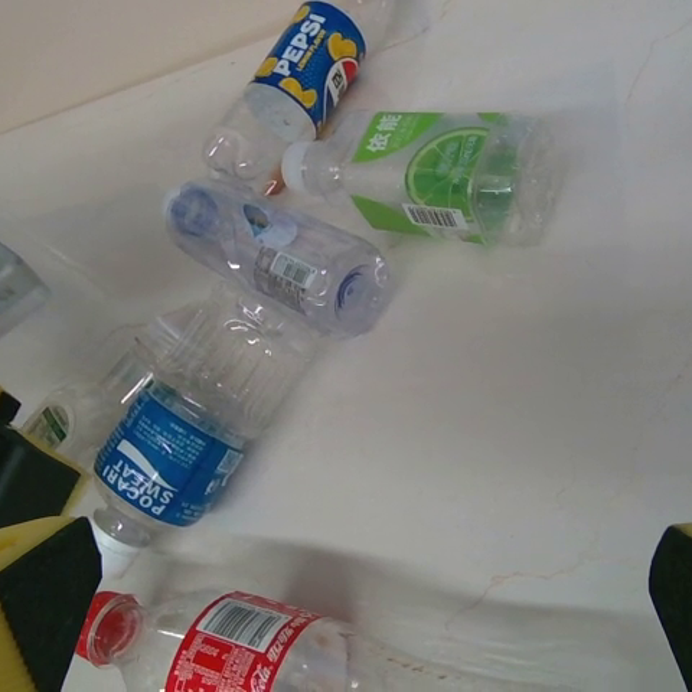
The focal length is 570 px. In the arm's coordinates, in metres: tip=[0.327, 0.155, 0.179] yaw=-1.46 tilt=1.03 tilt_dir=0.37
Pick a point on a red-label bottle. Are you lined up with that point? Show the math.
Red-label bottle: pixel (232, 642)
Going straight down, the gripper lands at: (535, 615)
Gap right in the image ≈ -0.105 m
Gap up in the image ≈ -0.010 m
Image right, in the arm's axes = (cos(yaw), sin(yaw)) = (cos(-1.46), sin(-1.46)) = (0.111, -0.994)
Image up, in the arm's axes = (-sin(yaw), cos(yaw)) = (0.994, 0.111)
Move = gap right × image right + gap up × image up = -0.105 × (0.111, -0.994) + (-0.010) × (0.994, 0.111) = (-0.022, 0.103) m
Target = tip + move = (0.327, 0.155) + (-0.022, 0.103) = (0.305, 0.258) m
Length of the move = √((-0.022)² + 0.103²) = 0.105 m
Lined up (within 0.02 m)? 0.105 ≥ 0.02, so no
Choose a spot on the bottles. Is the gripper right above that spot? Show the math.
Bottles: pixel (453, 179)
Going straight down, the gripper lands at: (535, 615)
Gap right in the image ≈ -0.005 m
Gap up in the image ≈ 0.188 m
Image right, in the arm's axes = (cos(yaw), sin(yaw)) = (cos(-1.46), sin(-1.46)) = (0.111, -0.994)
Image up, in the arm's axes = (-sin(yaw), cos(yaw)) = (0.994, 0.111)
Move = gap right × image right + gap up × image up = -0.005 × (0.111, -0.994) + 0.188 × (0.994, 0.111) = (0.186, 0.026) m
Target = tip + move = (0.327, 0.155) + (0.186, 0.026) = (0.513, 0.181) m
Length of the move = √(0.186² + 0.026²) = 0.188 m
Lined up (within 0.02 m)? 0.188 ≥ 0.02, so no
